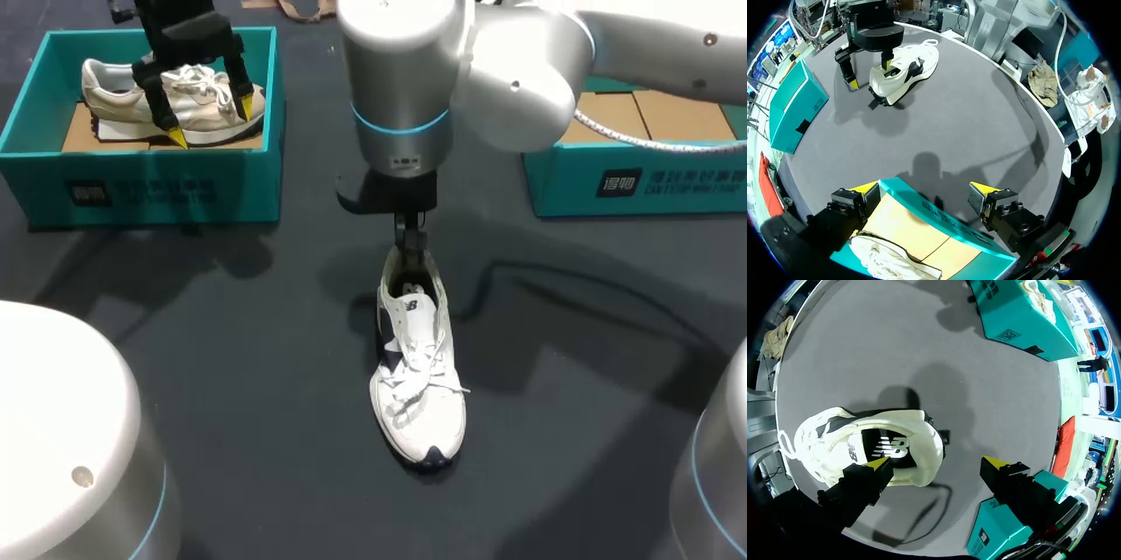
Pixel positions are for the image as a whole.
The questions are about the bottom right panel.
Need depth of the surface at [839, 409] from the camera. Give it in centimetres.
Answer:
About 16.9 centimetres
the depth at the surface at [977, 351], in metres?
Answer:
About 0.216 metres
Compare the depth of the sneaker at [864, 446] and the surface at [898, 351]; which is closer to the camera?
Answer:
The sneaker at [864, 446]
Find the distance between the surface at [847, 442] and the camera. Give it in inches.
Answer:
About 4.4 inches
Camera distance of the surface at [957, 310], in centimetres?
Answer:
About 20.1 centimetres
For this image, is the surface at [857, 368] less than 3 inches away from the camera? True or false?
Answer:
False
